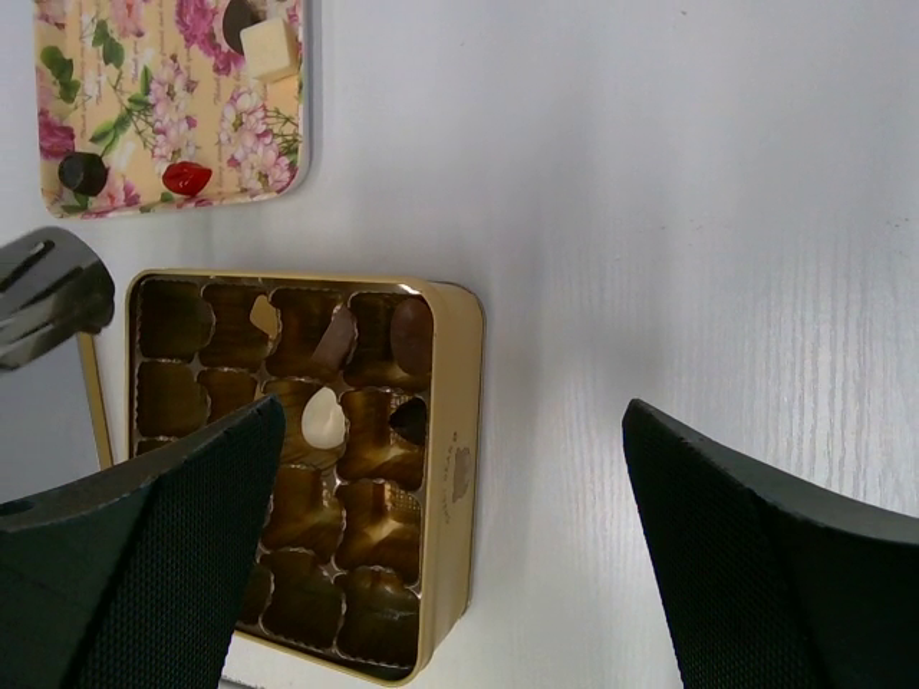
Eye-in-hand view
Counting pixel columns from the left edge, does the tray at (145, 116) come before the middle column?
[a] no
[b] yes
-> [b] yes
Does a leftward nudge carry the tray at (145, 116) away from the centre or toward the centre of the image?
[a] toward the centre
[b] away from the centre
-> [b] away from the centre
